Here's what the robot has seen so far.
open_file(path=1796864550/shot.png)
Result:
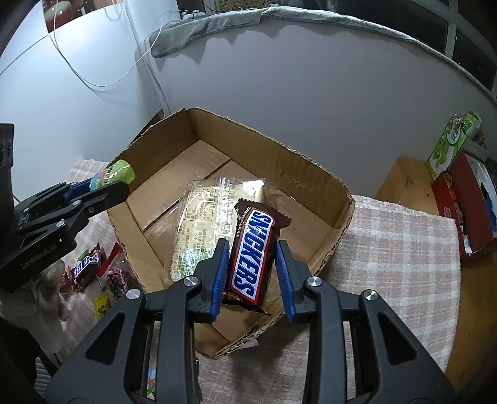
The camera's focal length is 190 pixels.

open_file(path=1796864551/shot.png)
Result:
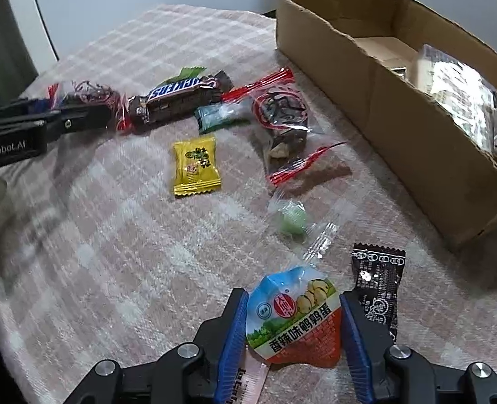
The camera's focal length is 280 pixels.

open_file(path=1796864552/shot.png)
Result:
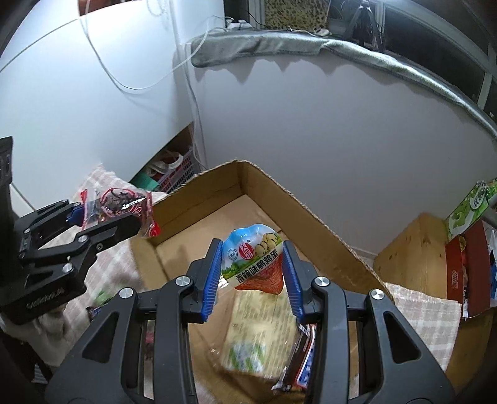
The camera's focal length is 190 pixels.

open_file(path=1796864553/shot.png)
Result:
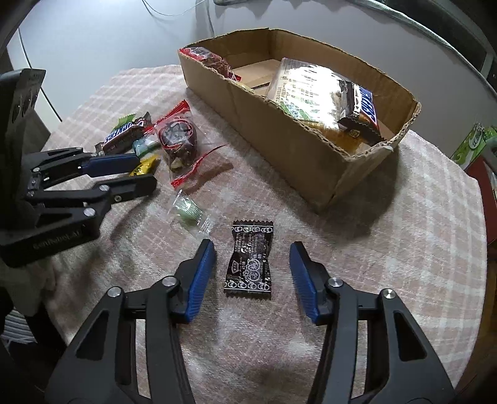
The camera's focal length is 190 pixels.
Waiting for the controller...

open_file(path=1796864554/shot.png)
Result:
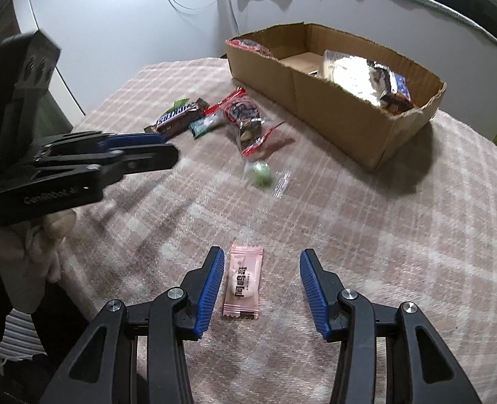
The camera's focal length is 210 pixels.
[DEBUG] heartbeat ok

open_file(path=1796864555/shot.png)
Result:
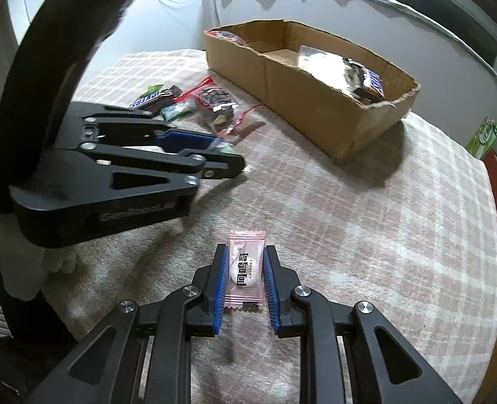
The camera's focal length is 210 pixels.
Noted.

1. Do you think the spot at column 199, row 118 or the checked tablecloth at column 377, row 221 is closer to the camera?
The checked tablecloth at column 377, row 221.
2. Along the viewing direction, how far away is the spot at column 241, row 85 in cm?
22.7cm.
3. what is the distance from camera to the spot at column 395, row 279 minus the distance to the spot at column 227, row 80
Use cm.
-13.0cm.
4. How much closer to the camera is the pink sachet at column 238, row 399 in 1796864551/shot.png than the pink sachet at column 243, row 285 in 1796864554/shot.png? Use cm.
3.3cm.
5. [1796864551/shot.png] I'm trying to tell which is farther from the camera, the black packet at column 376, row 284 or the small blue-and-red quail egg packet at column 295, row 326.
The black packet.
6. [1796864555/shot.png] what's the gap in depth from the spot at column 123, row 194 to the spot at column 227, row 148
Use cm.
9.4cm.
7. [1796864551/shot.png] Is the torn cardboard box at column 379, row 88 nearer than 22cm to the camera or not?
Yes.
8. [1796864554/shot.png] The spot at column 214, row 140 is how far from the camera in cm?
21.4cm.
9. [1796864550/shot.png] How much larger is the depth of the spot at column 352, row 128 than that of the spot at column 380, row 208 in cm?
35.0cm.
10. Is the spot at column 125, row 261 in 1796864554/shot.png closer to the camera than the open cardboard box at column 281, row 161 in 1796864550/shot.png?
Yes.
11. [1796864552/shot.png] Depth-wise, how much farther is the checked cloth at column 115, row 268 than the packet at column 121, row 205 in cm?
8.5cm.
